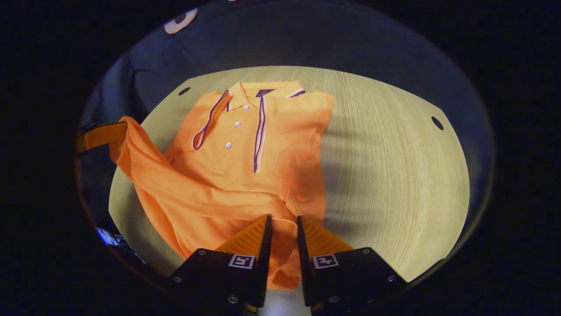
Q1. Could you check which is nearer to the camera, the shirt located at (246, 153) or pixel (294, 221)?
A1. pixel (294, 221)

Q2. Which lies at a shorter distance from the camera: pixel (236, 144) or pixel (339, 244)?
A2. pixel (339, 244)

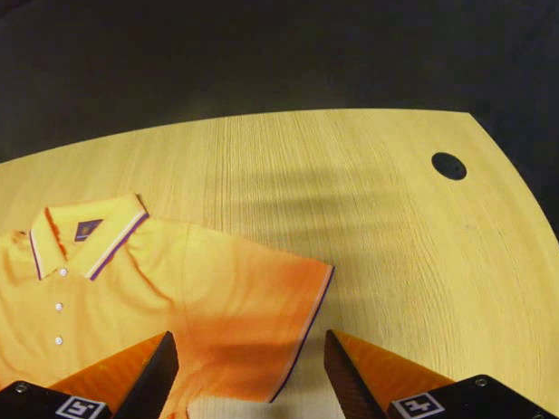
Q3. Could you check which is nearer to the camera, the orange polo shirt located at (135, 290) or the wooden table located at (389, 243)?
A3. the orange polo shirt

Q4. Which lies at a shorter distance from the camera: pixel (264, 223) or pixel (89, 353)?
A4. pixel (89, 353)

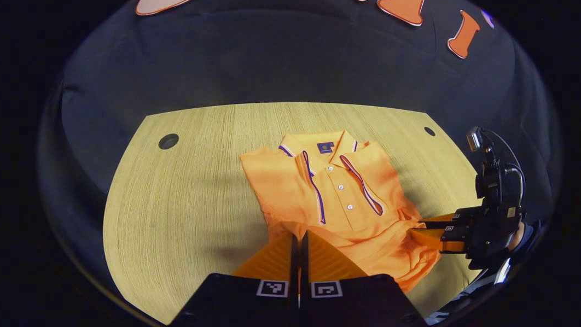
Q5. Could you check which is nearer to the camera, the orange polo shirt located at (332, 190) or pixel (428, 99)?
A5. the orange polo shirt located at (332, 190)

Q6. Which lies at a shorter distance from the camera: pixel (324, 270) or pixel (217, 212)?
A6. pixel (324, 270)

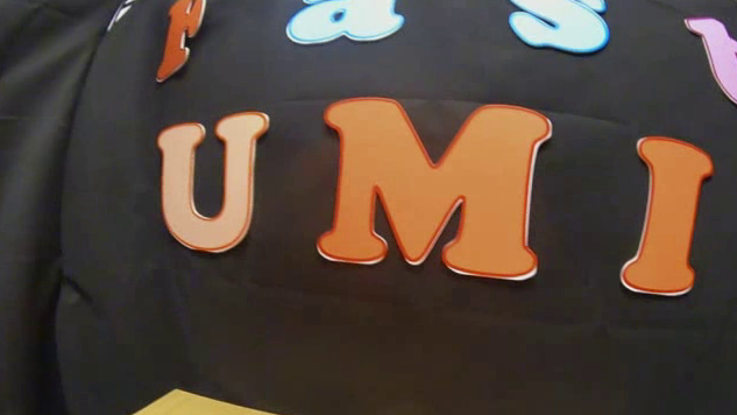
Q7. Could you check which is nearer to the camera, pixel (552, 364) or pixel (94, 252)?
A7. pixel (552, 364)

